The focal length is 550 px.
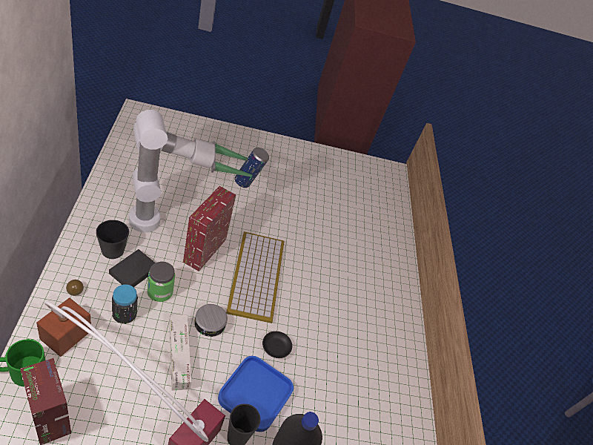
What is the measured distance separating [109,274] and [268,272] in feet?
1.47

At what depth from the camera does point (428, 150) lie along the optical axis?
6.393 feet

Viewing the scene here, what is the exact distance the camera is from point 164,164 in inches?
72.92

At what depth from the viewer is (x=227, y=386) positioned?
138.3 centimetres

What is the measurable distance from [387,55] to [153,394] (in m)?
2.09

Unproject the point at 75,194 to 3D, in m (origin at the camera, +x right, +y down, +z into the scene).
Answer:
(-0.931, -0.117, 2.333)

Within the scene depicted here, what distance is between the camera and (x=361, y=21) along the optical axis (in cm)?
273.4

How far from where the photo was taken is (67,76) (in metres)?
1.92

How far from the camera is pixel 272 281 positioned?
161.4 cm

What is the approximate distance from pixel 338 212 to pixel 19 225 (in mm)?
1038

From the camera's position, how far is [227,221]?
5.295 feet

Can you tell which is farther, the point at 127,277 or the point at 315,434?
the point at 127,277

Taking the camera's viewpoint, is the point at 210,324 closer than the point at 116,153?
Yes

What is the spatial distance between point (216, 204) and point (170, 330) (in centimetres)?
35.6

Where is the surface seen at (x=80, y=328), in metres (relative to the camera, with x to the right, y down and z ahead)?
(-0.523, 0.258, 1.338)

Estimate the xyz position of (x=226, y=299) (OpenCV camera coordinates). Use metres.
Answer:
(-0.197, 0.216, 1.556)

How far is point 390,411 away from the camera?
56.85 inches

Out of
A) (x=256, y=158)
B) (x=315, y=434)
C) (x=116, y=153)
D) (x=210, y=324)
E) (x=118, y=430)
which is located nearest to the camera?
(x=315, y=434)

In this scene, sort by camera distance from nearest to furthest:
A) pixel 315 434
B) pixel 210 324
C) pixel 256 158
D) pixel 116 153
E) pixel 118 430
1. pixel 315 434
2. pixel 118 430
3. pixel 210 324
4. pixel 256 158
5. pixel 116 153

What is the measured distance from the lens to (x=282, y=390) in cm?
140.9

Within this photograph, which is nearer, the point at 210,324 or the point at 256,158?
the point at 210,324

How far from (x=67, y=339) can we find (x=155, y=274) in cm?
25.7

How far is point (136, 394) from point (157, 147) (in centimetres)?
61.1
